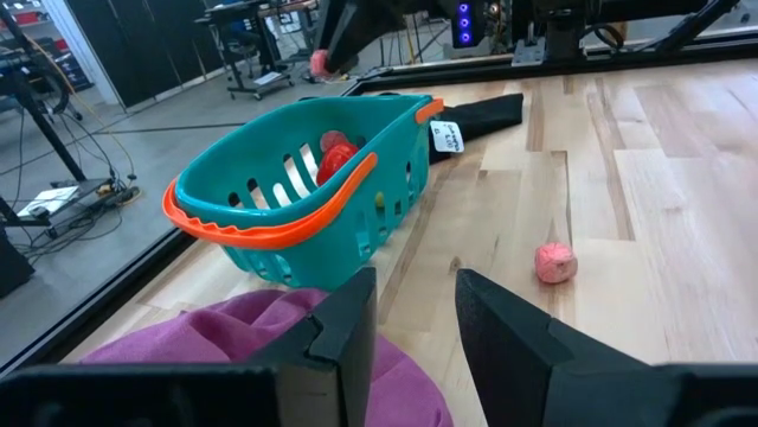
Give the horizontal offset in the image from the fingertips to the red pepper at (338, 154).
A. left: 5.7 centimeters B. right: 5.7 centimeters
A. left: 5.7 centimeters
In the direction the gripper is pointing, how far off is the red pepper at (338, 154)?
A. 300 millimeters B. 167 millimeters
A. 300 millimeters
